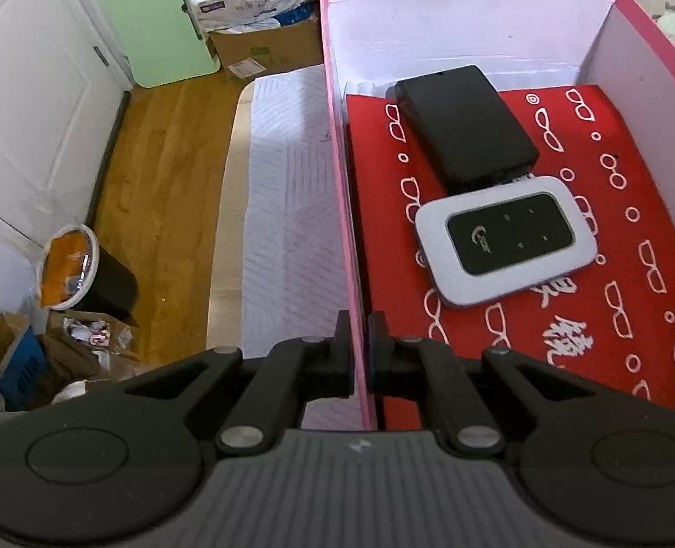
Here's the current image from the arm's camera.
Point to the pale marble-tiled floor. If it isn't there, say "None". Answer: None
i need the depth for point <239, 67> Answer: Depth: 1.168 metres.
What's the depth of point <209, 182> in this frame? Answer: I'd say 1.128 metres.
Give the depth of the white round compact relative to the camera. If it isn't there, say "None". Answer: None
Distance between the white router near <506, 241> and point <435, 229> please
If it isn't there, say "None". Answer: Just about 0.039 metres.
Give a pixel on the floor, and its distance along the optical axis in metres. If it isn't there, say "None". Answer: <160, 163>, 1.184 metres
